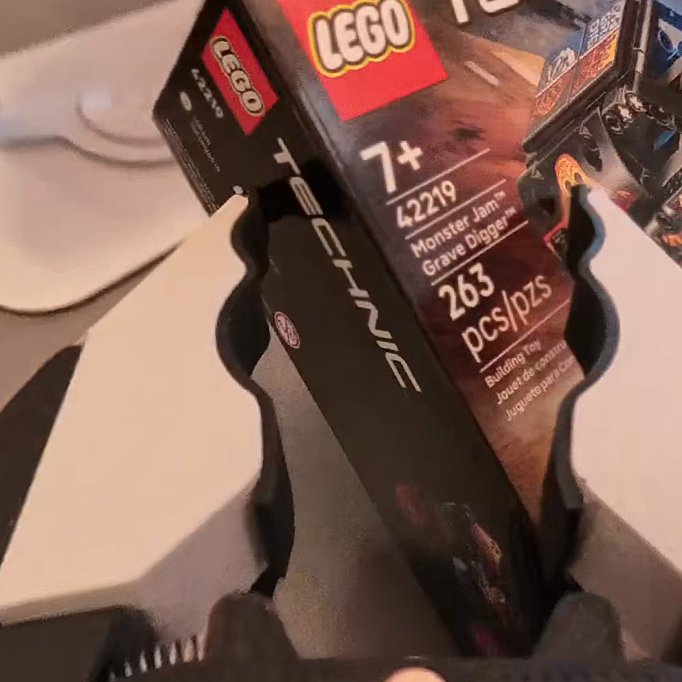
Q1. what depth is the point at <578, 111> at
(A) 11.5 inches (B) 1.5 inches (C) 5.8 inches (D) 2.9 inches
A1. (C) 5.8 inches

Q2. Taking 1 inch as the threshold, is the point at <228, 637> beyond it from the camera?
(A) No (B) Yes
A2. (B) Yes

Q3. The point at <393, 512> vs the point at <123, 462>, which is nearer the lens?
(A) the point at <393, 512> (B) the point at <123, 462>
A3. (B) the point at <123, 462>

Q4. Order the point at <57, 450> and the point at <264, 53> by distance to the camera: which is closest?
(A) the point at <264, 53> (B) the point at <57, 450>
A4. (B) the point at <57, 450>

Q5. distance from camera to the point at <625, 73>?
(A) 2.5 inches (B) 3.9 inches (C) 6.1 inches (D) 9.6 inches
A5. (C) 6.1 inches

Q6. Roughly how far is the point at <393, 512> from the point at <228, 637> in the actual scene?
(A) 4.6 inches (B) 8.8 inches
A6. (A) 4.6 inches

